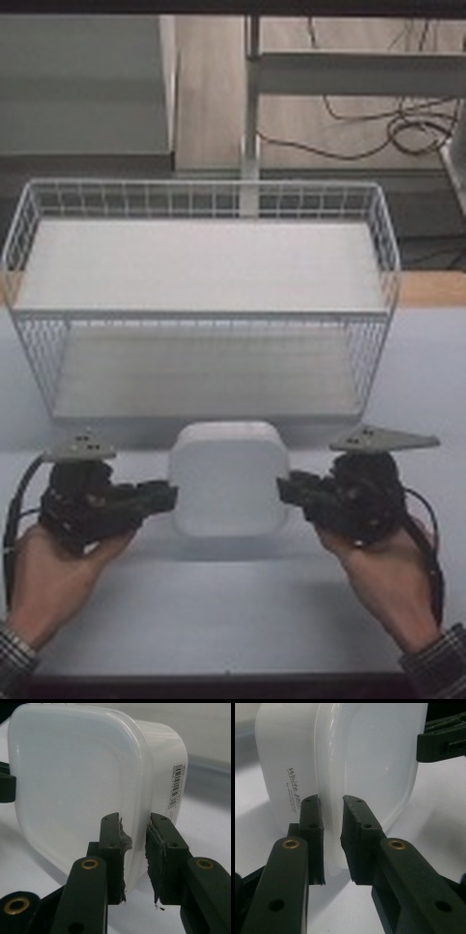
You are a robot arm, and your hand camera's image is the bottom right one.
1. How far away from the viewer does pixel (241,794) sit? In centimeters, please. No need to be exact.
17 centimeters
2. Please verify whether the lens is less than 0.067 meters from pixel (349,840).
No
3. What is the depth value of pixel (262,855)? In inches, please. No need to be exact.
6 inches
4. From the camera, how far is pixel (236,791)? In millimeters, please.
172 millimeters
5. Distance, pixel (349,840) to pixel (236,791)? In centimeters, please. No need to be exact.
13 centimeters
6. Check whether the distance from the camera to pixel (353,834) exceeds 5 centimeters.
Yes
